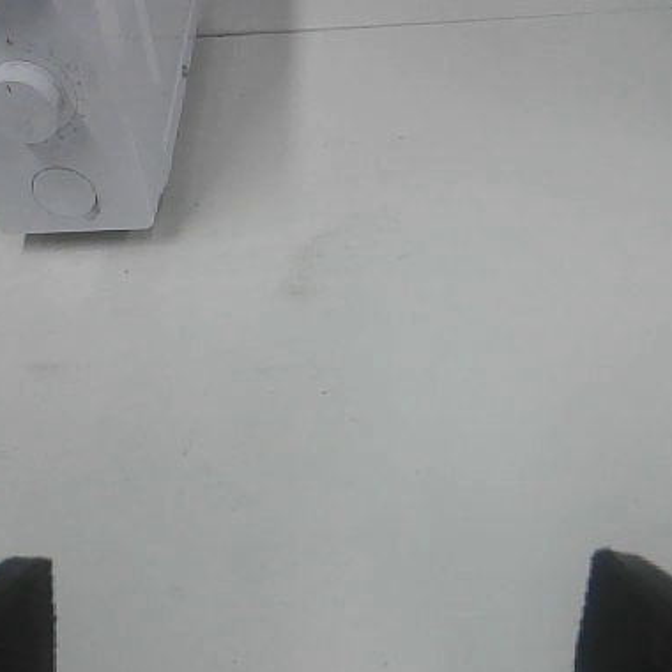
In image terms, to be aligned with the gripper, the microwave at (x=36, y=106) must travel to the right.
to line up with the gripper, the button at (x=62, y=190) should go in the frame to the right.
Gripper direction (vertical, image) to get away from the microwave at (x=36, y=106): down.
